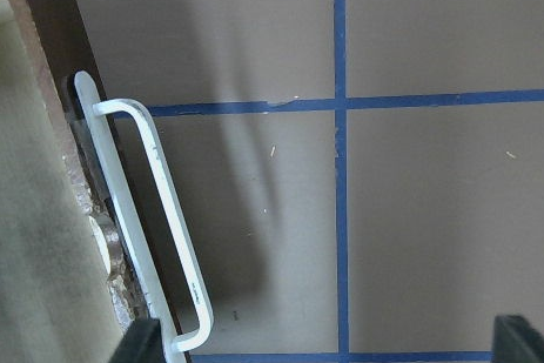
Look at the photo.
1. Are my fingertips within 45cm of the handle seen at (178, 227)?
Yep.
